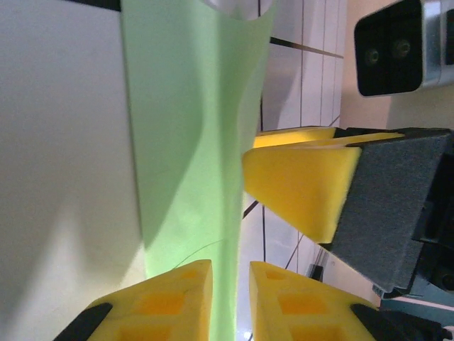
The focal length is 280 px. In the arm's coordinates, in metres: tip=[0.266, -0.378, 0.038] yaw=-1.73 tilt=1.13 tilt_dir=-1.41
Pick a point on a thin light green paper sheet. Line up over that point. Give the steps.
Thin light green paper sheet: pixel (196, 60)
Where the gripper would land: (164, 257)
Error right in the image ≈ 0.021 m
Error up in the image ≈ 0.074 m
Image right, in the arm's axes = (cos(yaw), sin(yaw)) = (cos(-1.73), sin(-1.73)) = (-0.159, -0.987)
Image up, in the arm's axes = (-sin(yaw), cos(yaw)) = (0.987, -0.159)
Move = error right · image right + error up · image up = 0.021 · (-0.159, -0.987) + 0.074 · (0.987, -0.159) = (0.070, -0.032) m
Target = tip + move = (0.266, -0.378) + (0.070, -0.032) = (0.336, -0.410) m
Length of the move = √(0.070² + (-0.032)²) = 0.077 m
Lined up to begin with (within 0.02 m)? 0.077 ≥ 0.02, so no
